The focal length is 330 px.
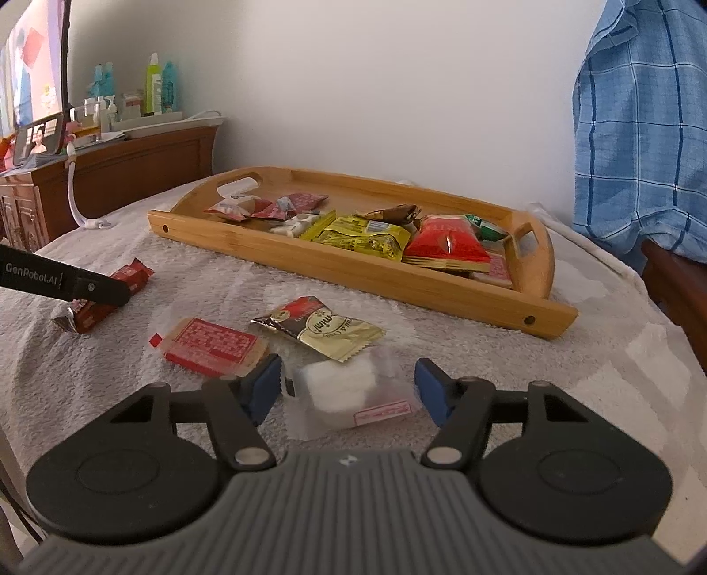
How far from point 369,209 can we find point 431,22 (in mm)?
477

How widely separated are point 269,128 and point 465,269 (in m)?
0.671

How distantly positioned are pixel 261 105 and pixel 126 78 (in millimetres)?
615

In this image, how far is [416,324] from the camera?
20.5 centimetres

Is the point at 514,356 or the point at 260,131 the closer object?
the point at 514,356

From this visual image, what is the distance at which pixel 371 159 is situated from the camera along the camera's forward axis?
680mm

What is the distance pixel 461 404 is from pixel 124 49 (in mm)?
1326

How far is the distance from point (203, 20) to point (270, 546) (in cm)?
103.0

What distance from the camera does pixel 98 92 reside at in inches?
20.88

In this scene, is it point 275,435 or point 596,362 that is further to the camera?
point 596,362

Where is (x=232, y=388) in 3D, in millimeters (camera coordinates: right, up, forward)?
(-35, -31, 89)

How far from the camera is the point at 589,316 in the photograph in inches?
8.78

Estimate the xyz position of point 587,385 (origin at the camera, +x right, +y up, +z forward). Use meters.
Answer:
(0.149, -0.065, 0.160)

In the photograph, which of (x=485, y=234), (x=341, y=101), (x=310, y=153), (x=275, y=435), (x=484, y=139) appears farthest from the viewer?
(x=310, y=153)

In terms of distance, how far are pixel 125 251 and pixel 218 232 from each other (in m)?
0.118

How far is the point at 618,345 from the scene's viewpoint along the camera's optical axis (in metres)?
0.190

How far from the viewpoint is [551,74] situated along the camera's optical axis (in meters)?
0.454

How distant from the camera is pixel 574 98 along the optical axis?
440mm

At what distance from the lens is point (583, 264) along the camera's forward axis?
1.090 ft

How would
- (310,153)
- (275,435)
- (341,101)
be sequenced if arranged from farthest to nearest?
(310,153)
(341,101)
(275,435)

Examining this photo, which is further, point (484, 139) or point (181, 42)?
point (181, 42)

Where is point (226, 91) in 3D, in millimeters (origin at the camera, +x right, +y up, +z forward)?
(-321, 490, 705)

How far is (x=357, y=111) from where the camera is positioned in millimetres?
641
